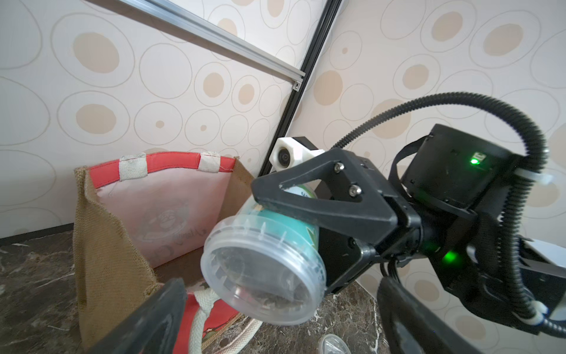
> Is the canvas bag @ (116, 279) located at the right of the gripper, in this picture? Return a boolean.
false
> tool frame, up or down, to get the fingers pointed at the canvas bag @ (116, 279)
In the gripper frame, the vertical direction toward the canvas bag @ (116, 279) is down.
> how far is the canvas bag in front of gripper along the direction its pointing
In the pointing direction, the distance still to close between the jaws and the canvas bag is 7.5cm.
